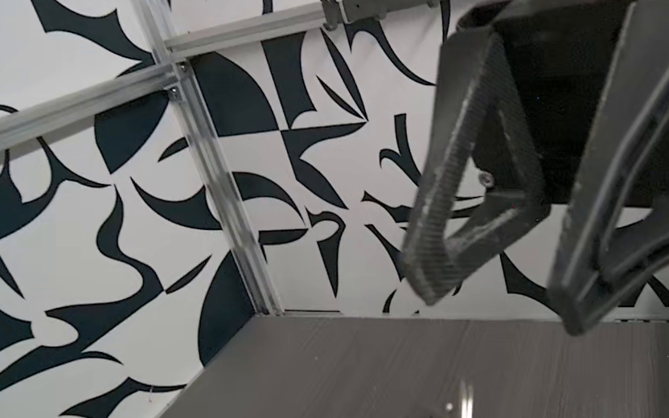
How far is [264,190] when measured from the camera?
3.221 feet

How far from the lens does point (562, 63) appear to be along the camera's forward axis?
0.15 m

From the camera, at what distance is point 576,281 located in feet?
0.33

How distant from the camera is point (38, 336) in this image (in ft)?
2.58

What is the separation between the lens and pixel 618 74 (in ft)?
0.38

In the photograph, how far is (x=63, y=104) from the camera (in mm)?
795

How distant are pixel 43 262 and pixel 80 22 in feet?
1.01

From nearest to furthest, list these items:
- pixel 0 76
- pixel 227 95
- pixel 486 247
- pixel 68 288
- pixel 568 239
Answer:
pixel 568 239 → pixel 486 247 → pixel 0 76 → pixel 68 288 → pixel 227 95

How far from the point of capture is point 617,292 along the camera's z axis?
0.11m

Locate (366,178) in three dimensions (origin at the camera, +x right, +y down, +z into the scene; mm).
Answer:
(59, -46, 862)

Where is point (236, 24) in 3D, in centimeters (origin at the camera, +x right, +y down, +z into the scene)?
(-13.1, -25.5, 84.0)

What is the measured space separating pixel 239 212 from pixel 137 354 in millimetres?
266

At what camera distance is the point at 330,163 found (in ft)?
2.91

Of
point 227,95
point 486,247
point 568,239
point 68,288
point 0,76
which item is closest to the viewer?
point 568,239

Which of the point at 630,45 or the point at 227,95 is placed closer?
the point at 630,45

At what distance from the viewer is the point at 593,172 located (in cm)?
10.7

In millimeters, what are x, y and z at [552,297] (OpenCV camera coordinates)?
(44, 17, 103)

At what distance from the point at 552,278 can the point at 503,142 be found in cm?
7.2

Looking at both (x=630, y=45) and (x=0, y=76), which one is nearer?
(x=630, y=45)

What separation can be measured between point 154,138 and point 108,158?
0.08 m

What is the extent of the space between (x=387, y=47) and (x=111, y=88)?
390 mm

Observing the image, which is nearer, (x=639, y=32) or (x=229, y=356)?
(x=639, y=32)

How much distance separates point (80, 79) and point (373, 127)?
0.40 m
